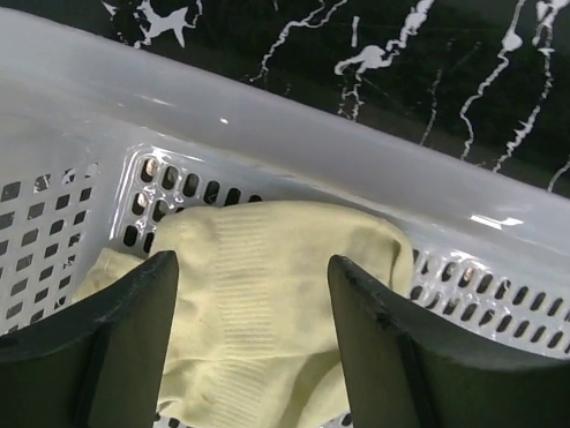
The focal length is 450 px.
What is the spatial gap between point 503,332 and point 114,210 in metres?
0.193

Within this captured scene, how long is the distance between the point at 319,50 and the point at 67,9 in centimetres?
10.0

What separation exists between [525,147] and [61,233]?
19.4cm

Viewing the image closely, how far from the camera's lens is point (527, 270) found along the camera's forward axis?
0.211m

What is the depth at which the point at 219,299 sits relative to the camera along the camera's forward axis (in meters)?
0.198

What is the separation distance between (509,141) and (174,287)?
0.149 m

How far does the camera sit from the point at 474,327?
222 mm

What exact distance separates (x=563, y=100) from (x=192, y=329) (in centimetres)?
18.5

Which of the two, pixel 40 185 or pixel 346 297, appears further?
pixel 40 185

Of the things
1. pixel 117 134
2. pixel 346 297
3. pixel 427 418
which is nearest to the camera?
pixel 427 418

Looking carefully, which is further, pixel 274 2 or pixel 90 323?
pixel 274 2

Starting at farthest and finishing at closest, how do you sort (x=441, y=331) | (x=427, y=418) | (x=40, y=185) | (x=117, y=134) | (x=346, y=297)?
(x=117, y=134) → (x=40, y=185) → (x=346, y=297) → (x=441, y=331) → (x=427, y=418)

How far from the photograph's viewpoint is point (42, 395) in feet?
0.185

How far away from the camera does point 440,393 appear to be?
0.060 metres

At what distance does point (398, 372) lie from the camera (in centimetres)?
7.8

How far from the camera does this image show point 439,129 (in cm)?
19.1

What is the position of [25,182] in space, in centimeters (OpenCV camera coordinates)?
(-8.1, -1.0, 13.5)

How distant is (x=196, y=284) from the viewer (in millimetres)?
195

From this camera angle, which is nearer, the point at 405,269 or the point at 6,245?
the point at 6,245

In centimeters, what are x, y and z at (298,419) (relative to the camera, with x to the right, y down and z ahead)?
(0.6, 9.8, 21.6)

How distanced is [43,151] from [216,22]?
0.083 meters

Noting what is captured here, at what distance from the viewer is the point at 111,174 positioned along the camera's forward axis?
183mm

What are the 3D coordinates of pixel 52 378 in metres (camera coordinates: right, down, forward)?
(-0.032, 0.022, 0.059)
